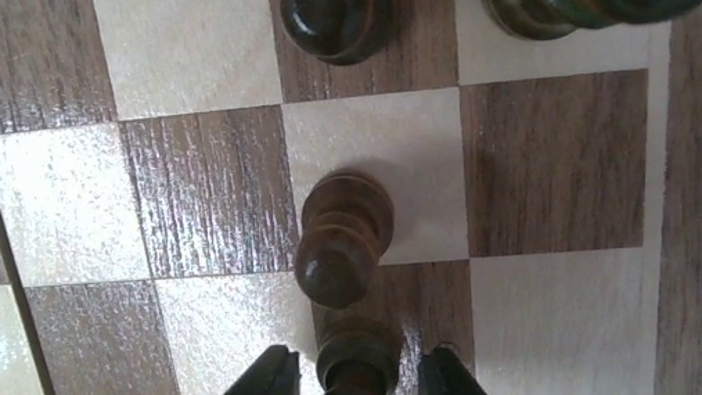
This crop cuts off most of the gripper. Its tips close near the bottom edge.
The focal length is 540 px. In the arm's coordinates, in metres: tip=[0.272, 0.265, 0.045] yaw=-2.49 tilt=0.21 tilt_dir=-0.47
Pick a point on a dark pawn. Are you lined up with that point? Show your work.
Dark pawn: pixel (359, 356)
Spot straight below the gripper: (363, 378)
Offset right in the picture ≈ -0.001 m
Offset up in the picture ≈ 0.004 m
Picture right, in the arm's axes = (cos(yaw), sin(yaw)) = (cos(-2.49), sin(-2.49)) = (-0.795, -0.606)
Picture up, in the arm's axes = (-sin(yaw), cos(yaw)) = (0.606, -0.795)
Move = offset right × picture right + offset up × picture up = -0.001 × (-0.795, -0.606) + 0.004 × (0.606, -0.795) = (0.003, -0.003) m
New position = tip + move = (0.272, 0.265) + (0.003, -0.003) = (0.275, 0.262) m
Distance to move = √(0.003² + (-0.003)²) = 0.004 m
Lined up (within 0.02 m)? 0.004 < 0.02, so yes
